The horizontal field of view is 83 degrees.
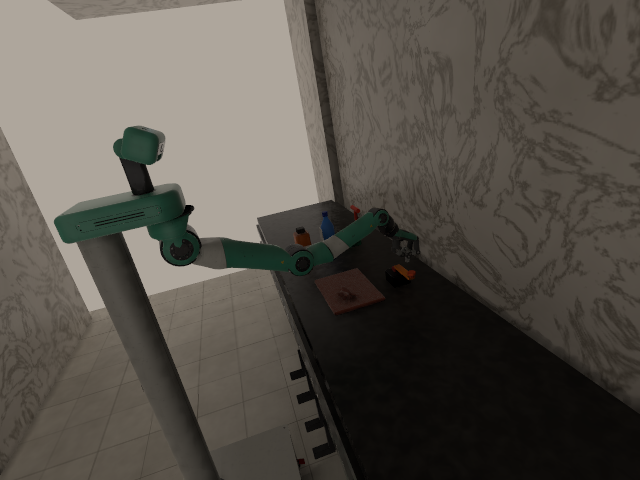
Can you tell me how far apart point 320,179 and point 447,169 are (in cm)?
229.1

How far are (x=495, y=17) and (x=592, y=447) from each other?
1.21 meters

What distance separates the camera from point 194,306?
145.20 inches

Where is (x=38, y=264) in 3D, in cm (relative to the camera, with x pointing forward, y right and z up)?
(310.7, -243.5, -21.2)

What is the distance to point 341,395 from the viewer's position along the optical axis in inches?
44.41

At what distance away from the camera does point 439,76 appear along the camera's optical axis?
143.7 cm

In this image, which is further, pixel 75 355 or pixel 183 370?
pixel 75 355

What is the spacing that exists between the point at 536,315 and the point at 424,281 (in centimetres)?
50.1

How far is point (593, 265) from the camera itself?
1.00m

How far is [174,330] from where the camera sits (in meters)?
3.33

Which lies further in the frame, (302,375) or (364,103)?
(364,103)

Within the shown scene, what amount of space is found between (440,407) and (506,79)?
3.327ft

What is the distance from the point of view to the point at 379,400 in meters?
1.09

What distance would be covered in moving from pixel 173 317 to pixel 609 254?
137.60 inches

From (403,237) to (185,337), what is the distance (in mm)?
2461

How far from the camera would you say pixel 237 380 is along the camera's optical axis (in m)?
2.57

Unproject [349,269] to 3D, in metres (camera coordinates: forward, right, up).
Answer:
(1.909, 0.157, -0.157)

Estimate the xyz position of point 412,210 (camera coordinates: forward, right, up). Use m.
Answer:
(1.949, 0.502, 0.160)

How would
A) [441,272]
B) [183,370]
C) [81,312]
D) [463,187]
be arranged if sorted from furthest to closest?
[81,312], [183,370], [441,272], [463,187]

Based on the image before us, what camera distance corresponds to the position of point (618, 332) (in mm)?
977

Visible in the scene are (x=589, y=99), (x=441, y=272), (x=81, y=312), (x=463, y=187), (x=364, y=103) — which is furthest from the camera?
(x=81, y=312)

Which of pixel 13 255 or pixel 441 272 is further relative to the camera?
pixel 13 255

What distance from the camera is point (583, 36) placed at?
870mm
